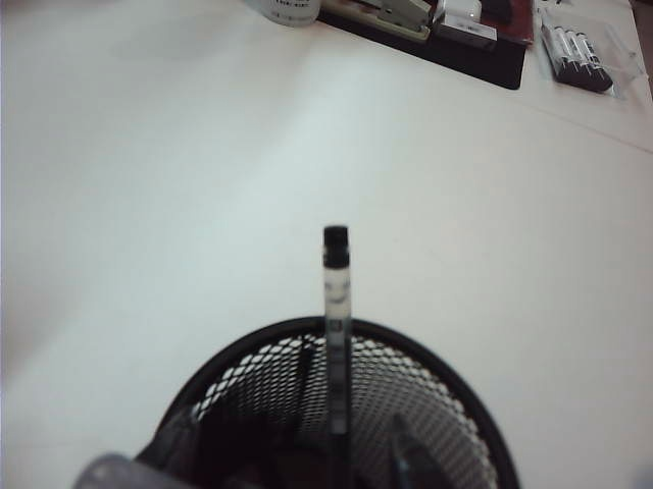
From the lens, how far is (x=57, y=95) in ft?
1.111

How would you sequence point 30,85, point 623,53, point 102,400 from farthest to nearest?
point 623,53 > point 30,85 > point 102,400

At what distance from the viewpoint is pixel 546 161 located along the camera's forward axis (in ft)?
1.364

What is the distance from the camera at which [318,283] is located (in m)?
0.270

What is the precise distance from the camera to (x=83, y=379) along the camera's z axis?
207 mm

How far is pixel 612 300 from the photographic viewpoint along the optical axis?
31.1 cm

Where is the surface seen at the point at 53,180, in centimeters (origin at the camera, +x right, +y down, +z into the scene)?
(-17.1, -3.9, 28.2)

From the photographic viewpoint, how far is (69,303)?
231mm

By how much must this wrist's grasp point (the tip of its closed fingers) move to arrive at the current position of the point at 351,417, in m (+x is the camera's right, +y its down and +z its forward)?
(0.014, 0.012, 0.039)

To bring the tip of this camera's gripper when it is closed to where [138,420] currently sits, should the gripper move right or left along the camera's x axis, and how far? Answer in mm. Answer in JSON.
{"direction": "left", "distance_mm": 76}

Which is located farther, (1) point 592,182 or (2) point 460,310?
(1) point 592,182

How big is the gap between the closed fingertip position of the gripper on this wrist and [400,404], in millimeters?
59

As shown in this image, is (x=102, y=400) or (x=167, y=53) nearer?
(x=102, y=400)

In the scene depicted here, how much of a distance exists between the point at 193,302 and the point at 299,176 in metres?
0.128

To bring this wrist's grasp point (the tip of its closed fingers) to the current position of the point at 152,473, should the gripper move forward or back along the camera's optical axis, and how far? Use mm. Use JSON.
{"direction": "back", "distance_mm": 18}

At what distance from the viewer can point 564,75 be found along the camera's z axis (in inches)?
21.24

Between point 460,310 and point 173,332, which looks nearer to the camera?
point 173,332

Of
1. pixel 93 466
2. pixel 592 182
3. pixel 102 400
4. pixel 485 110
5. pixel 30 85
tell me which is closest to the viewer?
pixel 93 466

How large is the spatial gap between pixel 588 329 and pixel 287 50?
361mm

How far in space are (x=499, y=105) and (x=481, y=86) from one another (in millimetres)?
36

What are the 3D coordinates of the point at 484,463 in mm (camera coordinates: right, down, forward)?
(39, 57, 123)

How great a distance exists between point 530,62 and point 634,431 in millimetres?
459

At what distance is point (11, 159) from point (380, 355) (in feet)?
0.897

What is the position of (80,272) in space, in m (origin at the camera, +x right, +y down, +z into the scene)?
(-0.133, 0.014, 0.243)

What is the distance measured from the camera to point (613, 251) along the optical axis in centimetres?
34.7

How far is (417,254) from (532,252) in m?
0.088

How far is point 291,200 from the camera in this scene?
31.4 cm
